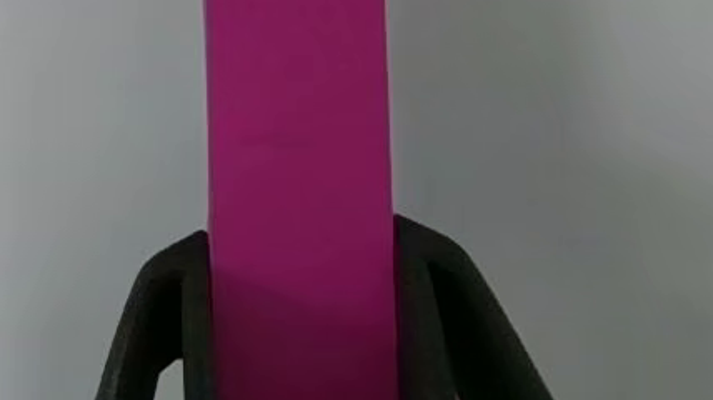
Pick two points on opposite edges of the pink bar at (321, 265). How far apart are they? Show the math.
Real size ≈ 2.0 cm
Opposite edges: (211, 270), (396, 263)
Size in the image = √((396 − 211)² + (270 − 263)²) = 185 px
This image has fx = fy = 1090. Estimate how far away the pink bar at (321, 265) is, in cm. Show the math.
Depth = focal length × real size ÷ size in the image = 1090 × 2.0 ÷ 185 = 11.8 cm
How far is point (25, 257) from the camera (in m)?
0.160
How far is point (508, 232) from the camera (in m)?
0.159
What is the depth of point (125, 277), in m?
0.159
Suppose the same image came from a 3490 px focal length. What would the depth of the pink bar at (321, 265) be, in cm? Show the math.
Depth = focal length × real size ÷ size in the image = 3490 × 2.0 ÷ 185 = 37.7 cm
